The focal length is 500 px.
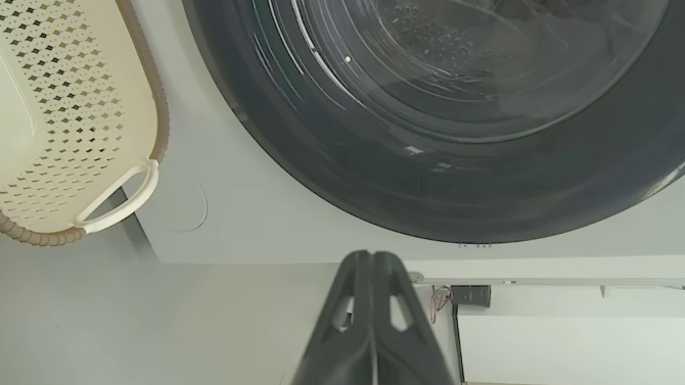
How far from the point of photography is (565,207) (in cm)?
40.3

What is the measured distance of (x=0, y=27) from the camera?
1.486 ft

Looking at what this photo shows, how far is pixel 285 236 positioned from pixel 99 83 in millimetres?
238

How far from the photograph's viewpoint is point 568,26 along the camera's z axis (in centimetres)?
38.4

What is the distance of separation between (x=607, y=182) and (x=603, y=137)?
35 millimetres

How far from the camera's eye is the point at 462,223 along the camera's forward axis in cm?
43.4

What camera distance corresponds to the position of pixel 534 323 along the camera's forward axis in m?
2.97

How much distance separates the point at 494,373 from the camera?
10.633 ft

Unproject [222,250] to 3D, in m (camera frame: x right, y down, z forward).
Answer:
(-0.137, 0.068, 0.585)

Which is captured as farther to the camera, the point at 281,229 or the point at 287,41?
the point at 281,229

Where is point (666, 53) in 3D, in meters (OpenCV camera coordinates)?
(0.229, -0.098, 0.338)

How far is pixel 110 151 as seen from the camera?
46.7 cm

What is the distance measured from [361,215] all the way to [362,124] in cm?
8.3

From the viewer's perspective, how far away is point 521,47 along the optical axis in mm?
403

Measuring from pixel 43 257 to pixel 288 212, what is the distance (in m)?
0.25

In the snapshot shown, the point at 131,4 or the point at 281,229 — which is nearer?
the point at 131,4

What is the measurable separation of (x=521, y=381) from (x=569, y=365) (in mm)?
333

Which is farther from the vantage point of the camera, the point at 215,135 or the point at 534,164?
the point at 215,135

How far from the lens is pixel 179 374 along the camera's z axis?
2.335ft

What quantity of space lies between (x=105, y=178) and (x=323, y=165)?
7.34 inches

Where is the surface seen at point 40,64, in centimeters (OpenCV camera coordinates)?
(-28.4, -12.0, 47.3)
